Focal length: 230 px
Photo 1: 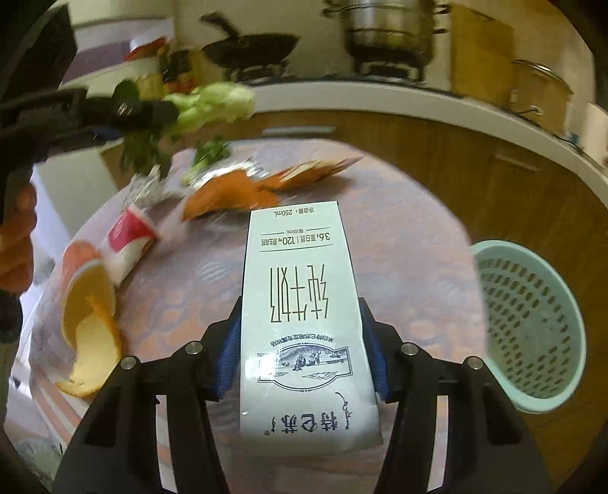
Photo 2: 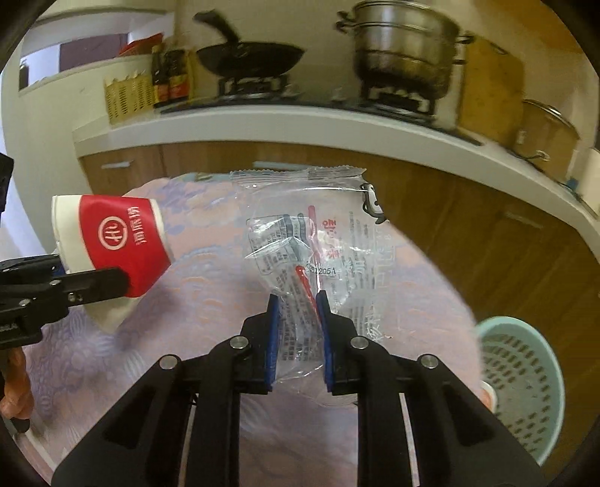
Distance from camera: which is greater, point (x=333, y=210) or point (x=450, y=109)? point (x=450, y=109)
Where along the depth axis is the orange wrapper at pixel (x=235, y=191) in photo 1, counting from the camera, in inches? 8.9
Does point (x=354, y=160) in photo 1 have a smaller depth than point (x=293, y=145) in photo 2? Yes
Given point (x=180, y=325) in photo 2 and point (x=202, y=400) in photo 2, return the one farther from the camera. point (x=180, y=325) in photo 2
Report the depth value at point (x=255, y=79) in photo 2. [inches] 21.2
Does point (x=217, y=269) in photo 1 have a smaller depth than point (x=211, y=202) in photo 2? Yes
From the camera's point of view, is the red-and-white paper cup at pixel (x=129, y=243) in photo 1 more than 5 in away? Yes
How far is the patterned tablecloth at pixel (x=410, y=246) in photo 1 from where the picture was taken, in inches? 7.8
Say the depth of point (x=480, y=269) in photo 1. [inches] 11.5
